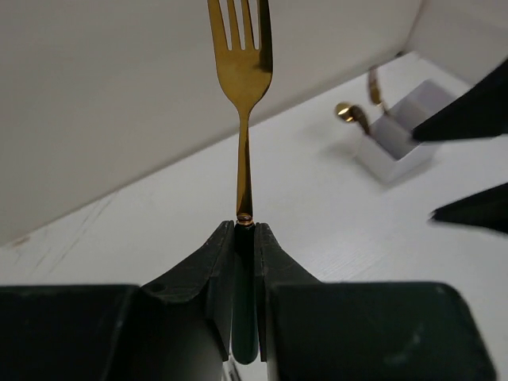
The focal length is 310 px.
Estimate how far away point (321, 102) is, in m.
0.750
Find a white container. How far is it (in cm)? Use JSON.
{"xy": [389, 152], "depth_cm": 61.3}
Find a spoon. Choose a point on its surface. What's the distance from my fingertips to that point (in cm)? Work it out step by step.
Where the fingertips would meet: pixel (244, 228), depth ≈ 14.9 cm
Spoon: pixel (350, 113), depth ≈ 57.7 cm
Ahead = object depth − fingertip depth = 57.7 − 14.9 = 42.8 cm
Right of the fingertips ≈ 18.1 cm
Down from the fingertips ≈ -16.9 cm
Total distance = √(ahead² + right² + down²) = √(42.8² + 18.1² + (-16.9)²) = 49.4 cm
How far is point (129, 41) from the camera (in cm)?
43.9
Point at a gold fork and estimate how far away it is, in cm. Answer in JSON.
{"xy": [244, 69], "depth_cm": 12.8}
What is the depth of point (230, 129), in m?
0.699
